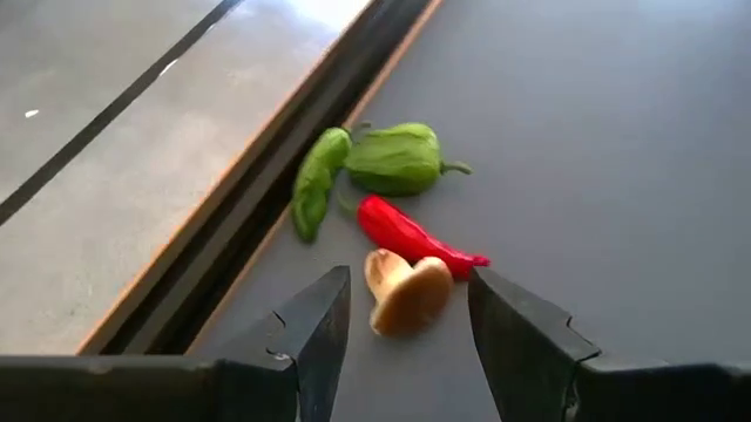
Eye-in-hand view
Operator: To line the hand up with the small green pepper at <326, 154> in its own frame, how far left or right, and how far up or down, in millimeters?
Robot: Left by 32 millimeters; up by 25 millimeters.
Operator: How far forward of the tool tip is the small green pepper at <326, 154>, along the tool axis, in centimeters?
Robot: 6.1 centimeters.
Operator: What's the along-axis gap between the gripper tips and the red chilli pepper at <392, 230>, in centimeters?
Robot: 4.0 centimeters.
